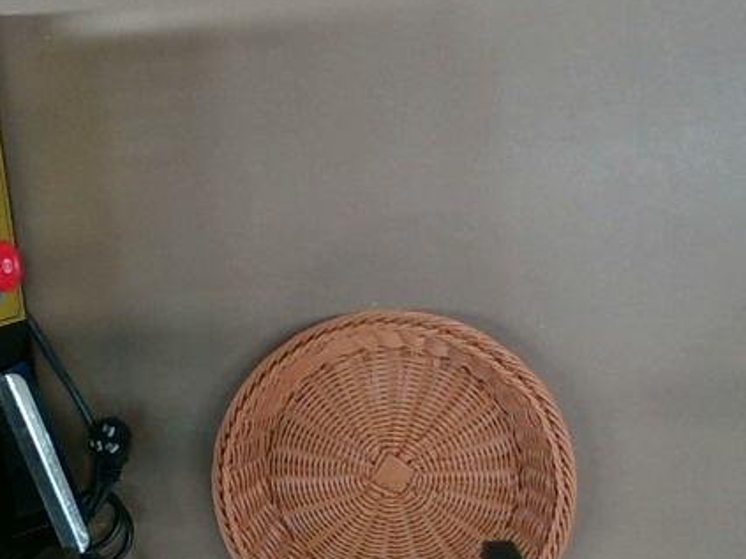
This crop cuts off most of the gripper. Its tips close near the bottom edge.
Question: aim check on the basket seen at column 390, row 441, tolerance 5 cm
(yes/no)
Answer: No.

Question: How far away along the pointing direction is the basket seen at column 390, row 441 from the gripper fingertips?
Answer: The approach-axis offset between the TCP and the basket seen at column 390, row 441 is 41 cm.

